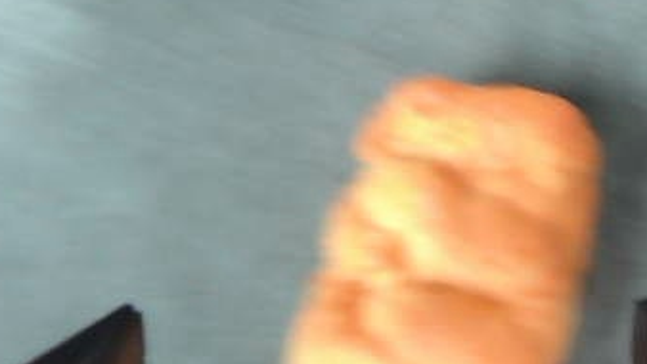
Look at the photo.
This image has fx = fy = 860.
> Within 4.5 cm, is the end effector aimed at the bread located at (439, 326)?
yes
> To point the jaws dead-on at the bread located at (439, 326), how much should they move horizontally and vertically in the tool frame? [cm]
right: 0.9 cm, down: 2.6 cm
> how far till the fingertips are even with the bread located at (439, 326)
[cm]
approx. 3.9 cm
